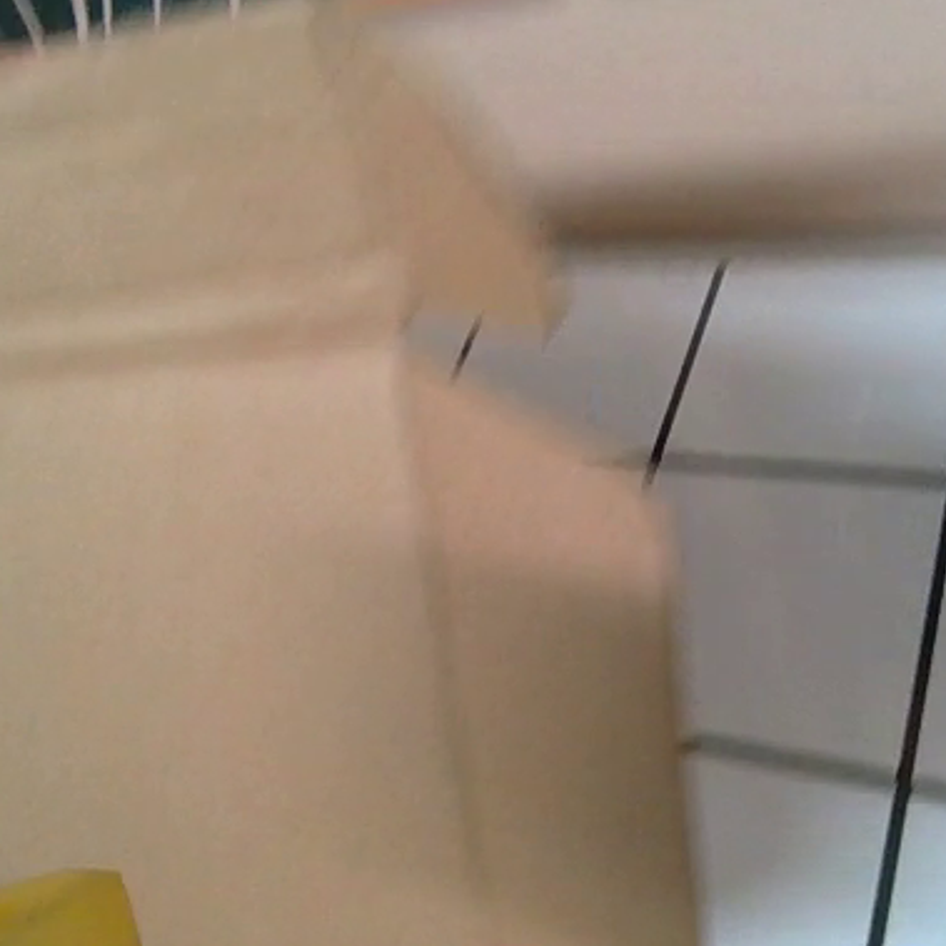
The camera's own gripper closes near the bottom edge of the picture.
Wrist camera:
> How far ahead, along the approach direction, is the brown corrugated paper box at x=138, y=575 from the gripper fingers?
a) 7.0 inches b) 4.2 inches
b
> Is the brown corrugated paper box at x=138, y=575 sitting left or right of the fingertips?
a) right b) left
b
